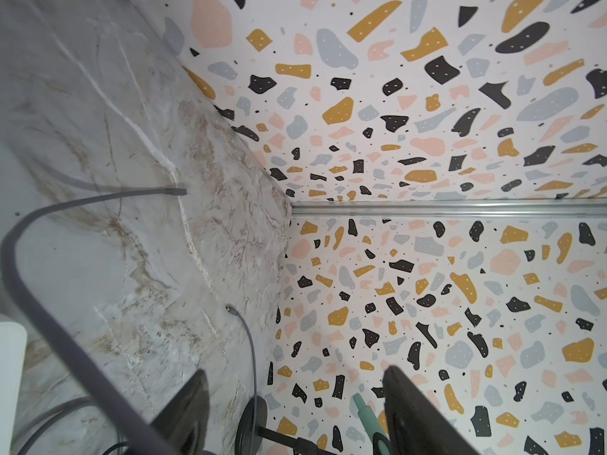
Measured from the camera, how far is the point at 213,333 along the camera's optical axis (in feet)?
1.35

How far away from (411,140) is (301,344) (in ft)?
1.74

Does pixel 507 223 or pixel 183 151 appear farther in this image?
pixel 507 223

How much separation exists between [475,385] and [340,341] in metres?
0.31

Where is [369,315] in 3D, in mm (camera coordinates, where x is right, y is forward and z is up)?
(169, 660, -214)

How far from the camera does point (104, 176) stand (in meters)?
0.25

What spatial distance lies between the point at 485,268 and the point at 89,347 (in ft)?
2.44

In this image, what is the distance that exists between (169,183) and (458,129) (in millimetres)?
446

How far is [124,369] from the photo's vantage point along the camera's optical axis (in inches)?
10.63

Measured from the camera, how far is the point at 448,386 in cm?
58.4

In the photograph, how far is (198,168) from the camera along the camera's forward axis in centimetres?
37.4

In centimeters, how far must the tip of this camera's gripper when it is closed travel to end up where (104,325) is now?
25.7

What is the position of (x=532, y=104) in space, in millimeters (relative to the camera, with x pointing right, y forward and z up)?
(316, 370, 159)

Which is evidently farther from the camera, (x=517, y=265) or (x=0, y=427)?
(x=517, y=265)

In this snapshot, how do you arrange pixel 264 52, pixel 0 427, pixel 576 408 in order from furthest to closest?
pixel 576 408
pixel 264 52
pixel 0 427

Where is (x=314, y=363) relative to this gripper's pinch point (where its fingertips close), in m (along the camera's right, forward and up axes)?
(0.031, 0.572, -0.283)

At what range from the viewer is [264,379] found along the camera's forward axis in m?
0.59

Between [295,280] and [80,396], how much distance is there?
534 millimetres

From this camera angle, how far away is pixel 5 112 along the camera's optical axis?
18.6 centimetres

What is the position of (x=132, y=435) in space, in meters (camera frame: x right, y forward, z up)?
(-0.042, 0.060, -0.048)

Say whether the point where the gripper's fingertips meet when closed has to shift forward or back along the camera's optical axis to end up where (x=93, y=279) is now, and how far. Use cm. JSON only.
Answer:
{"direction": "forward", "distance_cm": 14.7}

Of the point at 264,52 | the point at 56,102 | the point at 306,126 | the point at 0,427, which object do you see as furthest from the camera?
the point at 306,126

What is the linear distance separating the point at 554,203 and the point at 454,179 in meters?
0.23

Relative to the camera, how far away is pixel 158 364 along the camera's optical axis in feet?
1.02

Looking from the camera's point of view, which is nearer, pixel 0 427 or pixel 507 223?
pixel 0 427

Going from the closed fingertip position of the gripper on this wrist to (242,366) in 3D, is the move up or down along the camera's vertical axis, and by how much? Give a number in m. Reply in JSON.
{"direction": "down", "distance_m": 0.208}

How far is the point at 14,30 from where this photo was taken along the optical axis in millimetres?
191
